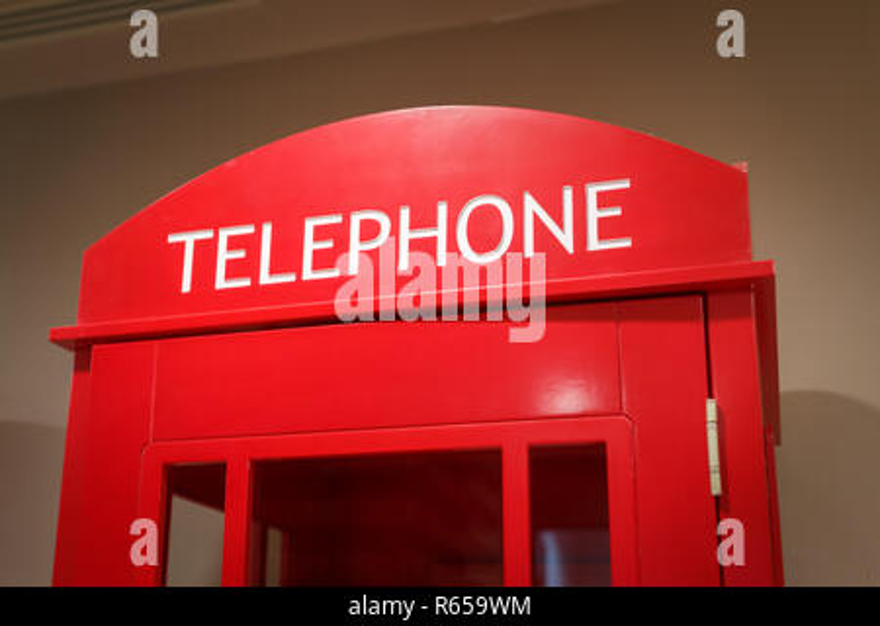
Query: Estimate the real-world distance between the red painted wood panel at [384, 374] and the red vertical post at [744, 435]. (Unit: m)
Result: Close to 0.43 metres.
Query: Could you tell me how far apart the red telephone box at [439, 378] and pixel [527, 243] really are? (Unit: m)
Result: Close to 0.19 metres.
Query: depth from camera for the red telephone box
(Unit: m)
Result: The depth is 1.82 metres.
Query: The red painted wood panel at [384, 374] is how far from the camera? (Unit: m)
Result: 1.84 metres.
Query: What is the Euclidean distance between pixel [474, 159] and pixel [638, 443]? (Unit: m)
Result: Approximately 0.41 metres.
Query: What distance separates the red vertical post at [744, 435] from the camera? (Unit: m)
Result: Its depth is about 1.70 metres.
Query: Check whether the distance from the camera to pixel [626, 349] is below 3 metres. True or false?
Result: True.
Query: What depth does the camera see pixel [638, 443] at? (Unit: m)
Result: Maybe 1.73 metres.
